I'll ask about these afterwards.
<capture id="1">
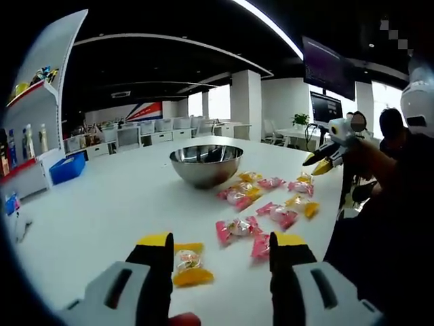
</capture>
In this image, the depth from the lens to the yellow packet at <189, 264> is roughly 0.14 metres.
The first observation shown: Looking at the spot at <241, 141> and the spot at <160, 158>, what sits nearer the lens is the spot at <160, 158>.
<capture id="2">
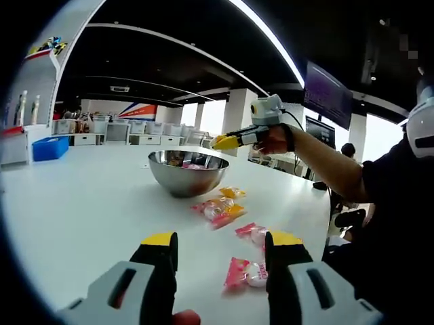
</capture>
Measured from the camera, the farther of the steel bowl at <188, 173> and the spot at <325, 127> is the spot at <325, 127>.
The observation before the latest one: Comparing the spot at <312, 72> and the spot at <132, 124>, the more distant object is the spot at <132, 124>.
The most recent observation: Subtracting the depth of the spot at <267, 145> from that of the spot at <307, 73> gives 0.31 metres.
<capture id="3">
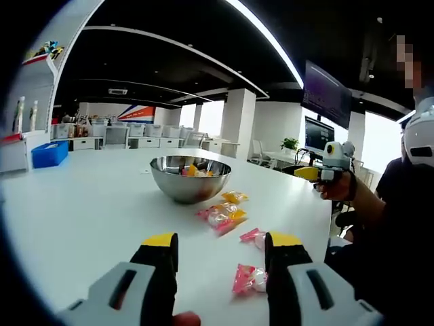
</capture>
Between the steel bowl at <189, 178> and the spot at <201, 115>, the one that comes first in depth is the steel bowl at <189, 178>.
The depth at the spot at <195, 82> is 4.27 metres.
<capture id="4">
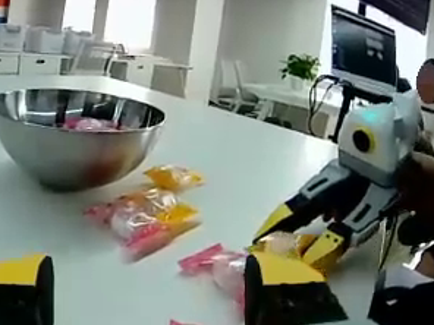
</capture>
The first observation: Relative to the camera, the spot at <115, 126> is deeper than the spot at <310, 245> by 1.53 metres.
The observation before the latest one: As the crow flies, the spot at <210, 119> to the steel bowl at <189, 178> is 5.56 metres.
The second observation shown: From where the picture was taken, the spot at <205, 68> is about 3.30 metres away.
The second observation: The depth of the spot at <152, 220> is 0.22 metres.
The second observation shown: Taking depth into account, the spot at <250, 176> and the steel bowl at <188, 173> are 0.40 metres apart.
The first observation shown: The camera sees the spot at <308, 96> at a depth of 3.58 metres.
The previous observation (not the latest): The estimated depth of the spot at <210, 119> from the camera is 5.48 metres.
